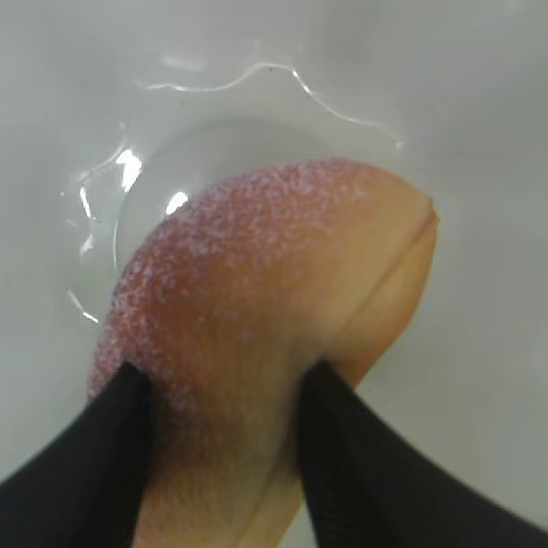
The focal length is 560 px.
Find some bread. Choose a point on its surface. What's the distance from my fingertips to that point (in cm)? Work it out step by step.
Where the fingertips would meet: pixel (224, 402), depth: about 12.0 cm
Bread: pixel (293, 267), depth: about 10.6 cm
Ahead = object depth - fingertip depth = 10.6 - 12.0 = -1.4 cm
Right of the fingertips: about 1.3 cm
Down from the fingertips: about -2.9 cm
Straight-line distance = sqrt(ahead^2 + right^2 + down^2) = sqrt((-1.4)^2 + 1.3^2 + (-2.9)^2) = 3.5 cm
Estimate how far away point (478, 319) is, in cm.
17.5
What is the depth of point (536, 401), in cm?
15.7
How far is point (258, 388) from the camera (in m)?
0.10
